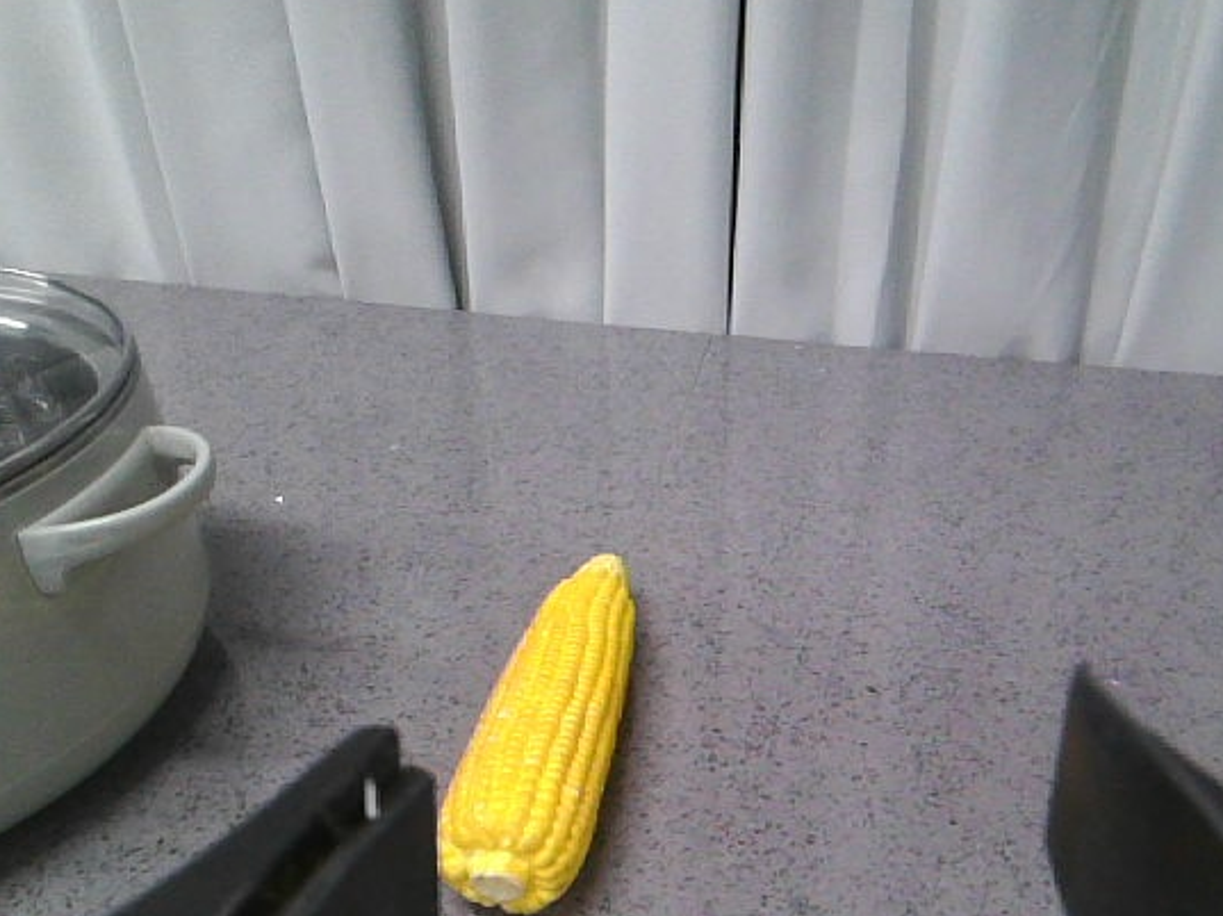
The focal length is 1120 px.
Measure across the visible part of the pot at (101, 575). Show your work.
Real size ≈ 17.2 cm
Opposite edges: (103, 306), (103, 759)
Apparent size = 759 − 306 = 453 px
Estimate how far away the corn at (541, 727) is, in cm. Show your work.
Real size ≈ 4.8 cm
Opposite edges: (484, 708), (612, 751)
Apparent size = √((612 − 484)² + (751 − 708)²) = 135 px
Distance = focal length × real size / apparent size = 1120 × 4.8 / 135 = 39.8 cm
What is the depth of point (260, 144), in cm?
77.6
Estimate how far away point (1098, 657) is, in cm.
50.6
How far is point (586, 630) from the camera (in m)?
0.44
